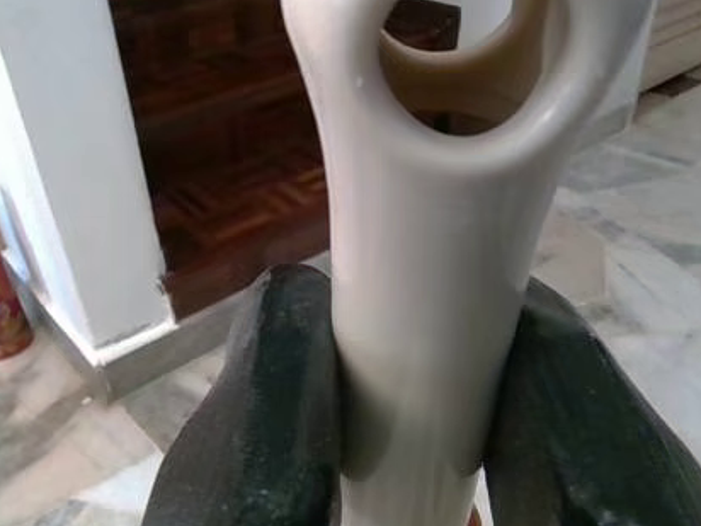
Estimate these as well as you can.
Find out if pixel x=19, y=319 is farther than 200 centimetres from the camera
Answer yes or no.
Answer: No.
Camera-to-pixel x=130, y=125 range? A rough figure will do.
Answer: Along the camera's viewing axis, pixel x=130, y=125 is 95 centimetres out.
Which has more distance from the camera: pixel x=524, y=303 or pixel x=38, y=234?
Answer: Seen from the camera, of pixel x=38, y=234 and pixel x=524, y=303 the further one is pixel x=38, y=234.
What's the range from the camera to pixel x=160, y=314? A rough figure will do.
Answer: In camera coordinates, pixel x=160, y=314 has a depth of 113 centimetres.
Looking at this photo, what's the depth of pixel x=550, y=346? A rough figure will do.
Answer: Pixel x=550, y=346 has a depth from the camera of 7 centimetres.
Depth of pixel x=4, y=451 from the viewer? A rough figure will do.
Answer: The depth at pixel x=4, y=451 is 105 centimetres.
Now find how far pixel x=130, y=125 is from pixel x=524, y=303. A rough figure will do.
Answer: From pixel x=524, y=303 to pixel x=130, y=125 it is 94 centimetres.
